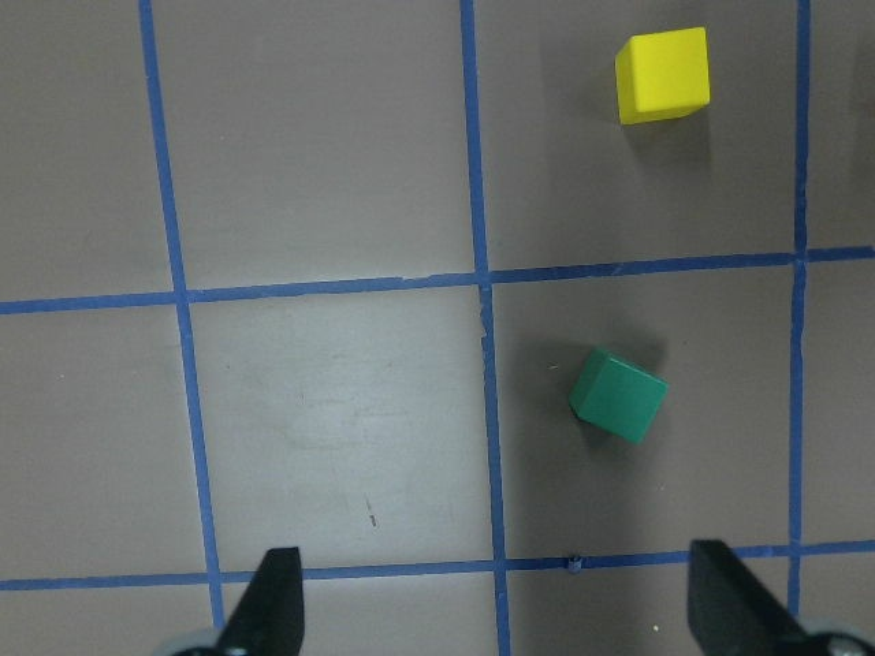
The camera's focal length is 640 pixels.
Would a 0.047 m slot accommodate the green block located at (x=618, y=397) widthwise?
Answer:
No.
